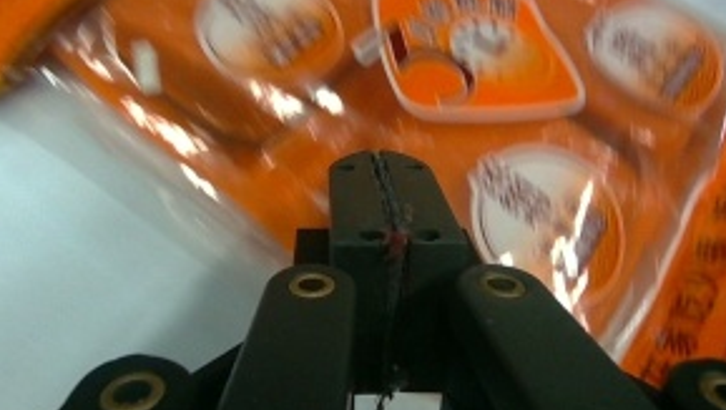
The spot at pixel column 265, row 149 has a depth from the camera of 120 mm.
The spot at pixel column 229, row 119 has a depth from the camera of 128 mm.
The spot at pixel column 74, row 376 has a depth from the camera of 109 mm.
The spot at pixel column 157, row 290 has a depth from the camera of 120 mm.
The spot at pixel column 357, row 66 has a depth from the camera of 131 mm.
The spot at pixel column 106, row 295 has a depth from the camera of 117 mm.
